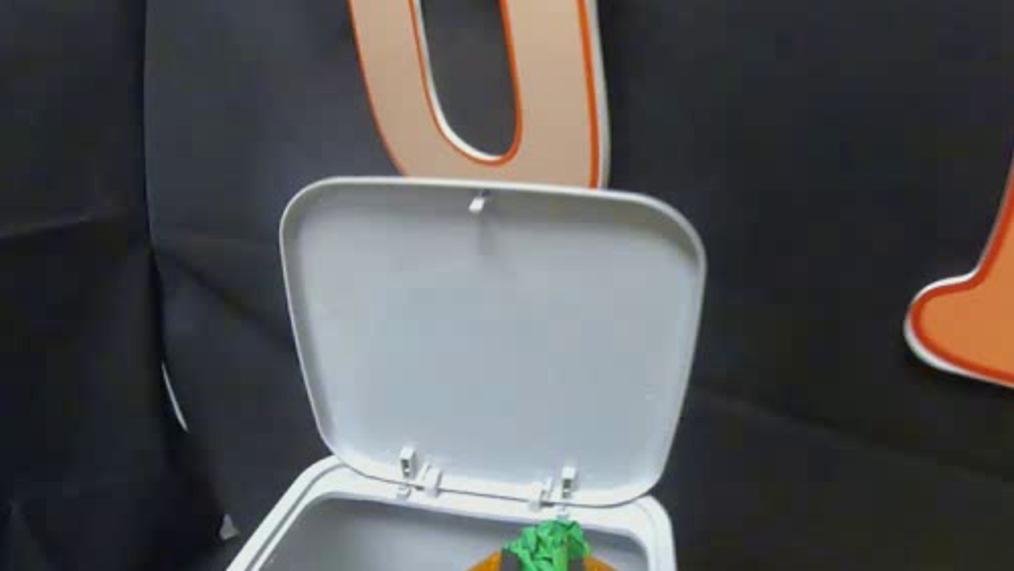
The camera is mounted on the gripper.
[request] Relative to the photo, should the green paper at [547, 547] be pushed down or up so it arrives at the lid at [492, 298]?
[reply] up
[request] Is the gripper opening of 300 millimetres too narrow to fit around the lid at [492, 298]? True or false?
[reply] false
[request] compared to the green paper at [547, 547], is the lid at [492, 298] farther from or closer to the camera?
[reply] farther
